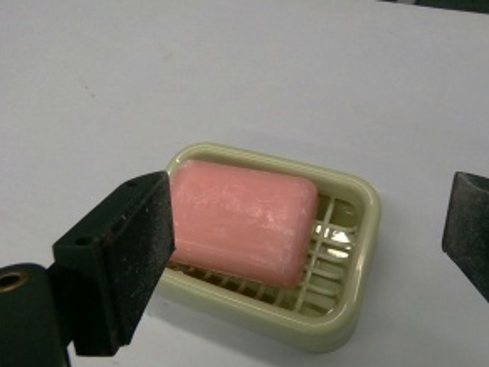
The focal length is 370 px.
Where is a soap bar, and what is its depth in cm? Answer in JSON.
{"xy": [242, 209], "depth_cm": 17.5}
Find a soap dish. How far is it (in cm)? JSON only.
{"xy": [304, 315], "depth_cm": 17.2}
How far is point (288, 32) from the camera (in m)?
0.323
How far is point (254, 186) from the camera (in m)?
0.181
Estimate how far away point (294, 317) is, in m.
0.158
